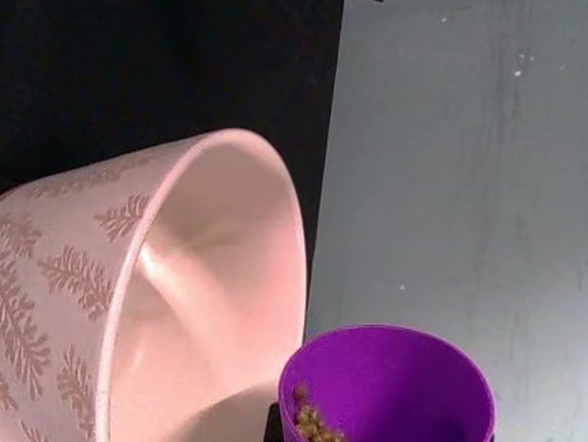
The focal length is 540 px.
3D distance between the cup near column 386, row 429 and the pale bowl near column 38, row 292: 4.1 inches
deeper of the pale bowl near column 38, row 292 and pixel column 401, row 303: pixel column 401, row 303
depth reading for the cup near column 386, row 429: 6.3 inches
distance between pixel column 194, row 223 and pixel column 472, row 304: 22.8 inches
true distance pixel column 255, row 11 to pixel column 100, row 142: 6.8 inches
